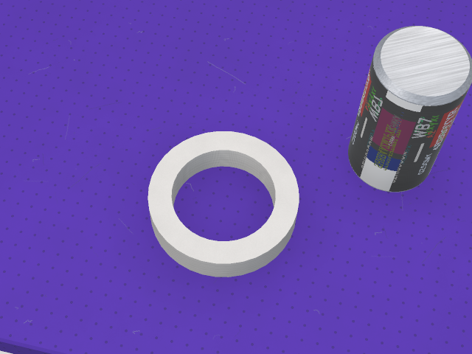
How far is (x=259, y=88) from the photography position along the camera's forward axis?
0.635 metres

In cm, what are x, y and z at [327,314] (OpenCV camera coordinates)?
(6.5, 9.7, 53.6)

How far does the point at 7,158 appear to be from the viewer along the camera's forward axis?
596 mm

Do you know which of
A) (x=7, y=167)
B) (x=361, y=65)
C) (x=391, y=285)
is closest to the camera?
(x=391, y=285)

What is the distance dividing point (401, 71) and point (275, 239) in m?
0.145

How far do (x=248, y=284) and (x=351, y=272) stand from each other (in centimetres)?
7.5

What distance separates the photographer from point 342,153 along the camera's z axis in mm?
604

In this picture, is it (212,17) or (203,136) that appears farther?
(212,17)

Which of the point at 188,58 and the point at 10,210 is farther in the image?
the point at 188,58

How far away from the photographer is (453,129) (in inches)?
24.31

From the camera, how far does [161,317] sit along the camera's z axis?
0.533m

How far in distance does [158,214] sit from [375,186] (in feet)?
0.549

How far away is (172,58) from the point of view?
2.127 ft

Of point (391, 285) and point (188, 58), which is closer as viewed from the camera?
point (391, 285)

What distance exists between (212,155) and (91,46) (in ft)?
0.525

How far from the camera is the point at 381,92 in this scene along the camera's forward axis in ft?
1.633

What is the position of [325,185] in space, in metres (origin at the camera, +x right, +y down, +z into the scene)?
(0.069, 0.007, 0.589)

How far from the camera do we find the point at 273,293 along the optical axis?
0.544 metres

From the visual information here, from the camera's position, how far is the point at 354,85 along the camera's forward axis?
0.638 meters

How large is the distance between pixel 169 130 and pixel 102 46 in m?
0.105

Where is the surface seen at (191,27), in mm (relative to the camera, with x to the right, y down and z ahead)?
(-39, -130, 666)

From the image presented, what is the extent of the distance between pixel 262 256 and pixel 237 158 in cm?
8.6

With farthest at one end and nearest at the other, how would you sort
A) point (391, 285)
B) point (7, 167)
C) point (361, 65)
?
point (361, 65)
point (7, 167)
point (391, 285)
